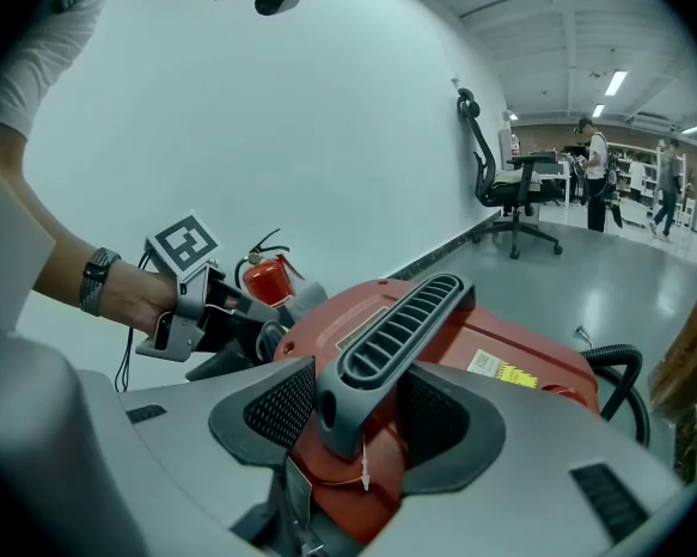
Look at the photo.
Depth of the point at column 331, row 374 from the viewer? Roughly is fine. Say it as you would aloud.
nine centimetres
Depth of the point at column 397, row 104 from the viewer? Roughly is fine. Say it as you would aloud.
sixty-five centimetres
Depth of the point at column 251, row 377 from the viewer? Roughly is fine. Say it as you would aloud.
eight centimetres
Depth of the point at column 362, row 189 from the viewer? Roughly is fine. Say it as you would aloud.
seventy centimetres
Depth of the point at column 494, row 267 from the viewer? Roughly is fine. Say it as you would aloud.
ninety-one centimetres
Depth of the point at column 334, row 212 from the viewer? Roughly is fine. Say it as you would aloud.
sixty-seven centimetres
The point at column 334, row 212 is how far from the point at column 362, row 189? Roughly is fine. Say it as you would aloud.
seventeen centimetres
Distance between the point at column 236, row 190 and the point at column 251, row 377 please
Roughly is fine. Say it as you would aloud.
fifty-nine centimetres
